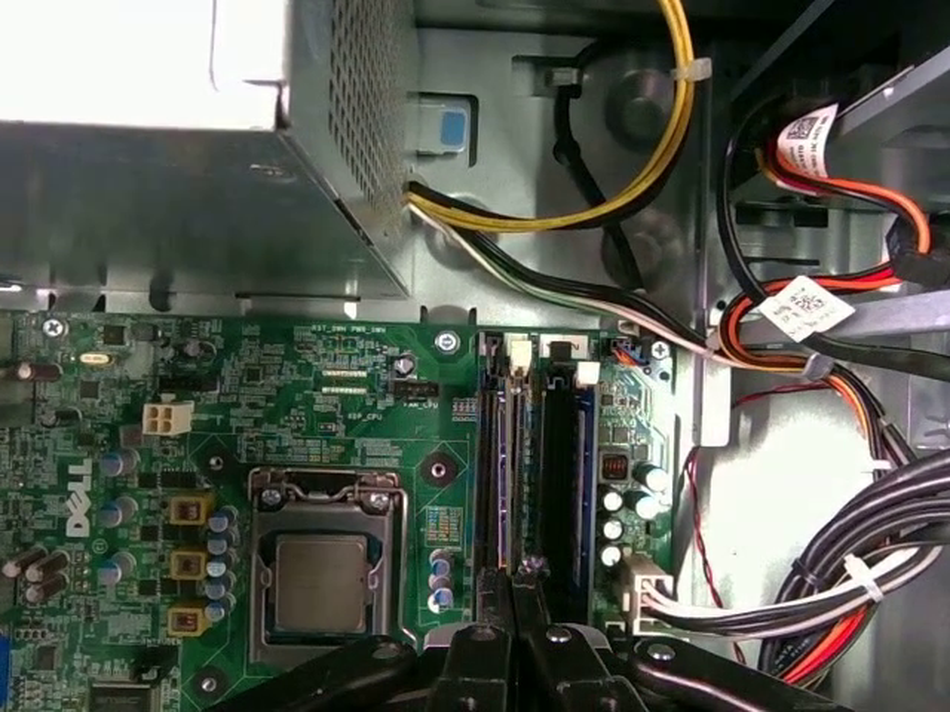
Cropping slivers off the image's lower edge, which object is lost sooner, the square CPU socket or the grey sheet-metal power supply?
the square CPU socket
Sliding the camera sideways to centre the grey sheet-metal power supply, which way should it move, right or left?
left
